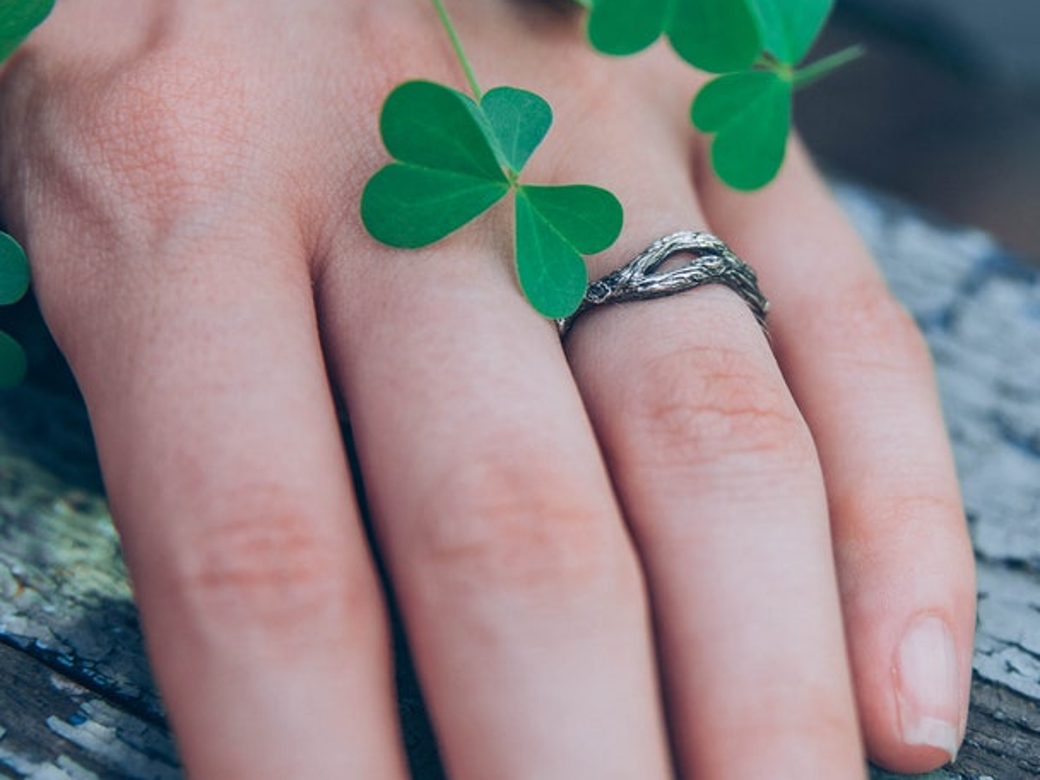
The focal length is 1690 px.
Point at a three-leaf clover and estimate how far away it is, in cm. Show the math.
Pixel: (483, 175)
Endpoints: (384, 117), (596, 250)
Apparent size = sqrt((596 - 384)**2 + (250 - 117)**2) = 250 px
Actual size ~ 2.2 cm
Distance = focal length * actual size / apparent size = 1690 * 2.2 / 250 = 14.9 cm
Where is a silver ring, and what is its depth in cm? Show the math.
Pixel: (674, 279)
Endpoints: (556, 320), (753, 271)
Apparent size = sqrt((753 - 556)**2 + (320 - 271)**2) = 203 px
Actual size ~ 1.9 cm
Distance = focal length * actual size / apparent size = 1690 * 1.9 / 203 = 15.8 cm
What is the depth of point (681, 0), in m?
0.145
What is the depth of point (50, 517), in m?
0.156
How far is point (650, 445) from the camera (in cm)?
15.1
